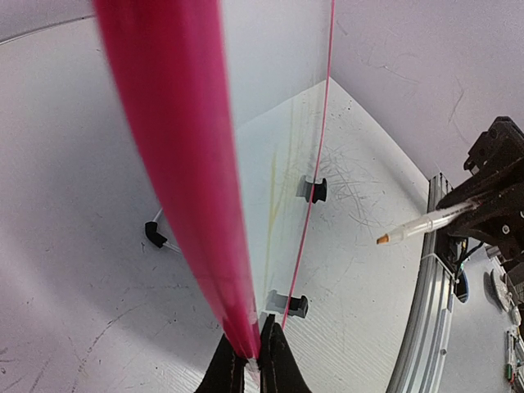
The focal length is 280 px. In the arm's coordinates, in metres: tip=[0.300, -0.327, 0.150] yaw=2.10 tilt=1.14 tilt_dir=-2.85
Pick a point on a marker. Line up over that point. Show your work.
Marker: at (435, 220)
Where the gripper would land: (173, 348)
Gap right in the image ≈ 0.093 m
Gap up in the image ≈ 0.051 m
Image right, in the arm's axes = (cos(yaw), sin(yaw)) = (cos(2.10), sin(2.10)) = (-0.505, 0.863)
Image up, in the arm's axes = (-sin(yaw), cos(yaw)) = (-0.863, -0.505)
Move = gap right × image right + gap up × image up = 0.093 × (-0.505, 0.863) + 0.051 × (-0.863, -0.505) = (-0.091, 0.055) m
Goal = tip + move = (0.300, -0.327) + (-0.091, 0.055) = (0.209, -0.272) m
Distance to move = √((-0.091)² + 0.055²) = 0.106 m
Lined up to begin with (within 0.02 m)? 0.106 ≥ 0.02, so no
